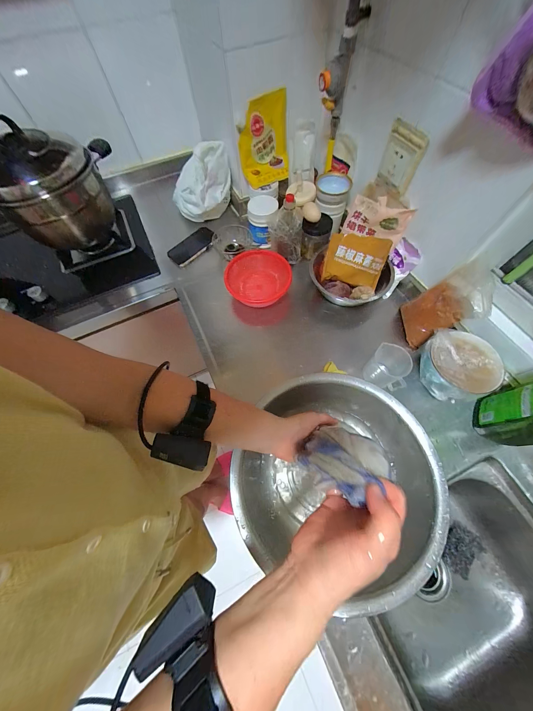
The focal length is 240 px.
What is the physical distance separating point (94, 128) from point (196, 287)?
70.6 centimetres

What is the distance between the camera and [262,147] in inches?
24.93

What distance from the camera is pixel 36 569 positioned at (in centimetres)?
15.2

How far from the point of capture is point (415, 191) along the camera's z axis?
1.655 feet

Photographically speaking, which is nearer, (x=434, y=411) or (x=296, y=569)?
(x=296, y=569)

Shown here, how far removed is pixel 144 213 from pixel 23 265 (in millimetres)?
400

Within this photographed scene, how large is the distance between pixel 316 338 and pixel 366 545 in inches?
18.91

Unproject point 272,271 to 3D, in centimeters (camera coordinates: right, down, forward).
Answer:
(1.6, -23.8, 67.0)

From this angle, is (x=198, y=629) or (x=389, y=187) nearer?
(x=198, y=629)

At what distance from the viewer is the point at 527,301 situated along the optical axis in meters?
0.454

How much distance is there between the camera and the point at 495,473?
0.480m

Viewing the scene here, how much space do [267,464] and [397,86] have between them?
91.6cm

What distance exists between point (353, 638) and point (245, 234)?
904 millimetres

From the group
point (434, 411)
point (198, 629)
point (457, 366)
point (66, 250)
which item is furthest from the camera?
point (66, 250)

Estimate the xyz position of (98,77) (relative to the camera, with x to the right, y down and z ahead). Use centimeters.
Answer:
(-47.3, -78.1, 66.2)

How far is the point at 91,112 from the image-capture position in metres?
0.765

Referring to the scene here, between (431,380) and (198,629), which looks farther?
(431,380)

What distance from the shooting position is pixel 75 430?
0.698 ft

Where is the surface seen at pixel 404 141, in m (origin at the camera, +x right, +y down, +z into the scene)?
(0.264, -0.410, 0.451)

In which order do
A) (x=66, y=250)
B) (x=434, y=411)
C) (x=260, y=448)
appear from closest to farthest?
(x=260, y=448), (x=434, y=411), (x=66, y=250)

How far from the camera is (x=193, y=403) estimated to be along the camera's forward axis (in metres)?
0.318

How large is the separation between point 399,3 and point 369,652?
3.452ft

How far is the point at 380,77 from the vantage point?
0.506m
